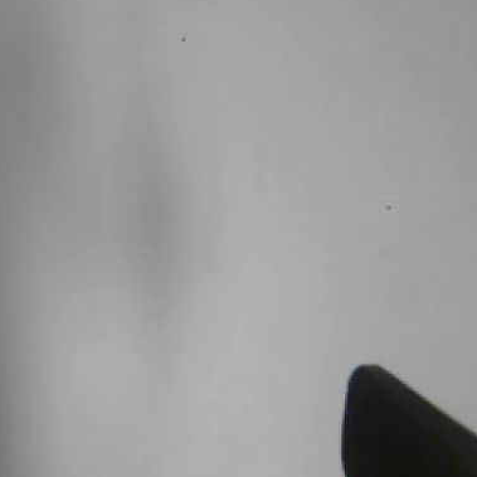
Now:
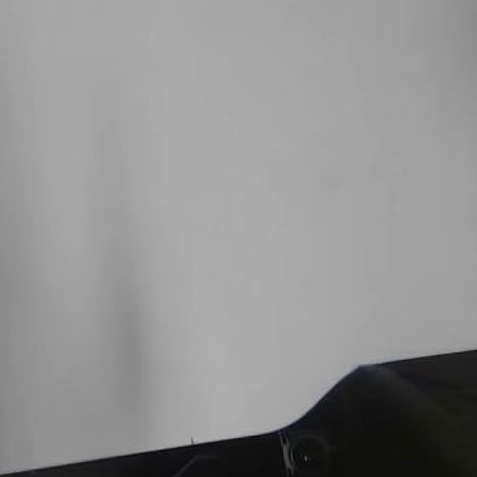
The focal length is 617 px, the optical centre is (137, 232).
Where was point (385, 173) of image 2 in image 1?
[466, 275]
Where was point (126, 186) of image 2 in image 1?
[176, 304]
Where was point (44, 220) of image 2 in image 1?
[90, 346]
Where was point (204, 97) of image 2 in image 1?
[263, 194]
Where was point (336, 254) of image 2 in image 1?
[404, 370]
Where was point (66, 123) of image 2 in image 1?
[107, 235]
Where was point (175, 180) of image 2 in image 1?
[230, 294]
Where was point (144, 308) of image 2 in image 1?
[198, 435]
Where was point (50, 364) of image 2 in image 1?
out of view
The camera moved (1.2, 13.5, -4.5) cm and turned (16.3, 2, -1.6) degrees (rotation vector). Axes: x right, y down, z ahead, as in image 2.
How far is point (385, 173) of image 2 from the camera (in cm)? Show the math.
In image 1: (466, 275)
Lens distortion: small
With the camera's turn undone = (466, 275) rotated by (-16.3, -2, 1.6) degrees = (455, 467)
Shift in y = 467 - 173 = 294 px
Pixels from centre = 467 - 232 = 235 px
Depth = (focal length * move down - pixels from centre * move ahead) / shift = (617 * 13.5 - 235 * (-4.5)) / 294 = (8329.5 - (-1057.5)) / 294 = 9387 / 294 = 31.9 cm
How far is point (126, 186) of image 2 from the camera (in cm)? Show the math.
In image 1: (176, 304)
Lens distortion: small
With the camera's turn undone = (176, 304) rotated by (-16.3, -2, 1.6) degrees = (152, 494)
Shift in y = 494 - 186 = 308 px
Pixels from centre = 494 - 232 = 262 px
Depth = (focal length * move down - pixels from centre * move ahead) / shift = (617 * 13.5 - 262 * (-4.5)) / 308 = (8329.5 - (-1179)) / 308 = 9508.5 / 308 = 30.9 cm
